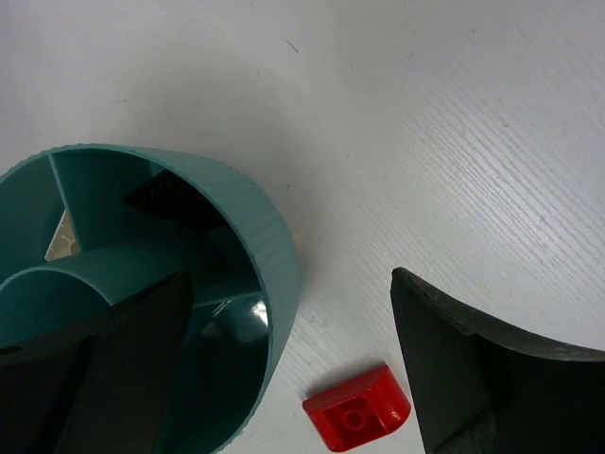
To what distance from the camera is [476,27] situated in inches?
7.81

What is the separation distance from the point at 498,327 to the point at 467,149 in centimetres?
14.8

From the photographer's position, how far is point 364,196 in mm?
223

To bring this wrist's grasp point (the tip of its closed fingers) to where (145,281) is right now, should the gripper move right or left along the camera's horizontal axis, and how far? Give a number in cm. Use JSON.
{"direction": "left", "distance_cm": 5.9}

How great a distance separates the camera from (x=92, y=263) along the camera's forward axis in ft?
0.453

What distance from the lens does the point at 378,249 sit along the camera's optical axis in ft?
0.744

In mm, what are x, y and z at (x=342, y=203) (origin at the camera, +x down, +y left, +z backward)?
(-16, -23, -226)

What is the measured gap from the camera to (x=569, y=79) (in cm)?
19.5

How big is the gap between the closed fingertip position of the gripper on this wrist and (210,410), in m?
0.086

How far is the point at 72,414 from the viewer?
7.2 centimetres

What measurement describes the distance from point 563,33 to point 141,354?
0.797ft

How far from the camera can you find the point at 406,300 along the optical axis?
0.407 feet

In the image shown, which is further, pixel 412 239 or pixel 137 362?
pixel 412 239

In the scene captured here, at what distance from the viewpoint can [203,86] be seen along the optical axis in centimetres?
22.8

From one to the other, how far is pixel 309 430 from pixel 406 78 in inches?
9.23

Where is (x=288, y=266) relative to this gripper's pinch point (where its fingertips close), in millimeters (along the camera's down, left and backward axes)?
(0, 3, -45)

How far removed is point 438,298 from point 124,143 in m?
0.221

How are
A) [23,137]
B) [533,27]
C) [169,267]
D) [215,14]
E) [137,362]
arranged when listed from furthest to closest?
[23,137], [215,14], [533,27], [169,267], [137,362]

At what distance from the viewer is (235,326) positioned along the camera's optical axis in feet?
0.761

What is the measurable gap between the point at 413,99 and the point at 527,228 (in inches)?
3.83

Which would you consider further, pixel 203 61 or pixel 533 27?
pixel 203 61

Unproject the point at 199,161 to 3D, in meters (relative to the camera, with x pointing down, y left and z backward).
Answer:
(-0.035, 0.053, -0.190)

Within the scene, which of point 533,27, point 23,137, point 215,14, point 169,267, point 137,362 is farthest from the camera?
point 23,137

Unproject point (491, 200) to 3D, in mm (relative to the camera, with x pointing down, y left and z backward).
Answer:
(-17, -106, -211)

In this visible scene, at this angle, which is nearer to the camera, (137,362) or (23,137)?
(137,362)

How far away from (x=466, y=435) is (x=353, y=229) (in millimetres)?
154

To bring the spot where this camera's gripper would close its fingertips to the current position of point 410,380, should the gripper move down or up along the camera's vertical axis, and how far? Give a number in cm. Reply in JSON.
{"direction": "down", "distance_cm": 3.0}
